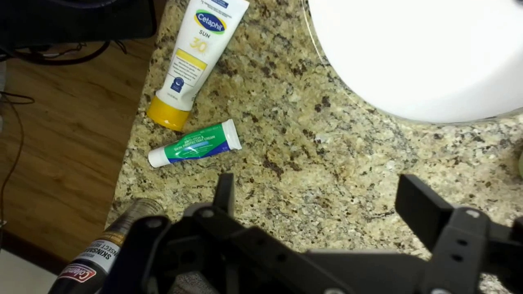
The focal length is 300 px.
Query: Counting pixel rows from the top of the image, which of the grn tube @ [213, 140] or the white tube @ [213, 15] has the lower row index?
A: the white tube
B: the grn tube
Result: A: the white tube
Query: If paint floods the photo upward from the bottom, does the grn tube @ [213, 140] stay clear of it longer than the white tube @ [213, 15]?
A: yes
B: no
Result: B: no
